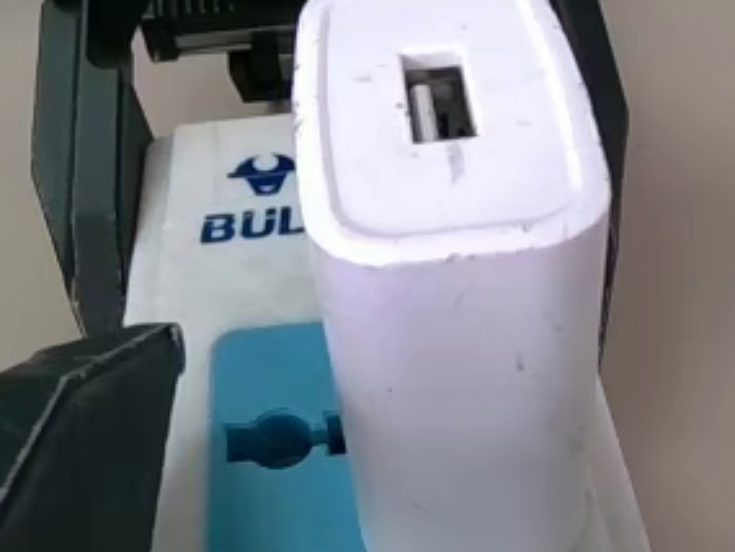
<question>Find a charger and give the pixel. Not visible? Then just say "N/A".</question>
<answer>(460, 290)</answer>
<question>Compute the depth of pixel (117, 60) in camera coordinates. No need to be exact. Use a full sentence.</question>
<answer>The camera is separated from pixel (117, 60) by 166 millimetres.</answer>
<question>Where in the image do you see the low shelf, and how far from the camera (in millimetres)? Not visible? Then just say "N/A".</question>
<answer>N/A</answer>
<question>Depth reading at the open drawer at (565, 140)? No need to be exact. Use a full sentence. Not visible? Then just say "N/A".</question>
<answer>N/A</answer>
